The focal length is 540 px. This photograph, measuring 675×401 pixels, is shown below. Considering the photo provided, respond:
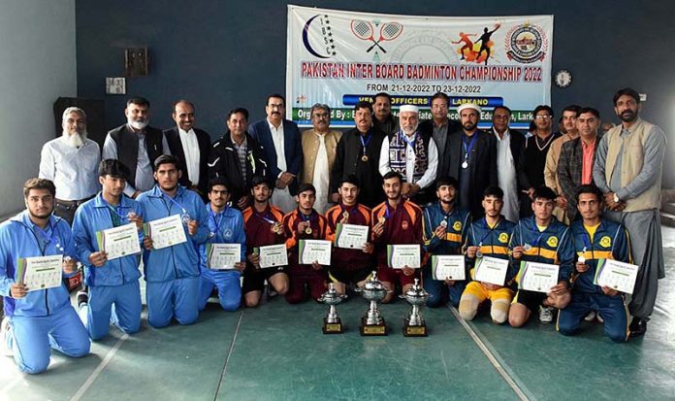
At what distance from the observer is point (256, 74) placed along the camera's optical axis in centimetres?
830

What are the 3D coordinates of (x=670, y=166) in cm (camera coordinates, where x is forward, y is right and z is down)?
(951, 583, -59)

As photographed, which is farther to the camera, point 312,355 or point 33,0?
point 33,0

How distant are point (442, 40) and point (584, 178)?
439 centimetres

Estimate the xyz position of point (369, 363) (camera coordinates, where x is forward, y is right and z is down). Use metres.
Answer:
(3.52, 0.21, 1.05)

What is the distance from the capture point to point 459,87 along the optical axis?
8.34 meters

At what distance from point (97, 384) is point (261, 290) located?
180cm

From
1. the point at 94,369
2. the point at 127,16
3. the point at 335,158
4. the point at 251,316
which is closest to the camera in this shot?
the point at 94,369

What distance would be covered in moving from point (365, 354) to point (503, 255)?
1.60 m

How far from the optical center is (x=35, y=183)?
3406 mm

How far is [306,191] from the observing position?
490 cm

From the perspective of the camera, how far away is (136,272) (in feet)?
13.6

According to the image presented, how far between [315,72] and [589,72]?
443cm

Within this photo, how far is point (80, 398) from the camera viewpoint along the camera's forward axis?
3.03m

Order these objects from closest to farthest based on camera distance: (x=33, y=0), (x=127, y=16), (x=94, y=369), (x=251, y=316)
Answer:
(x=94, y=369), (x=251, y=316), (x=33, y=0), (x=127, y=16)

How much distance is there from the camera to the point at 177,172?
4.39 meters

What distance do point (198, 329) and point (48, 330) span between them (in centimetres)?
103

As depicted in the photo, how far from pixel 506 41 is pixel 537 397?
21.4ft

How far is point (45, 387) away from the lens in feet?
10.4

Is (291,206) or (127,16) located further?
(127,16)

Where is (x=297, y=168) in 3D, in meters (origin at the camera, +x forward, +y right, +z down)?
(5.46, -0.40, -0.32)

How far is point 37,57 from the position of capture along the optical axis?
6.77m

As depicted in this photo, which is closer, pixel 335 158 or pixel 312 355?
pixel 312 355
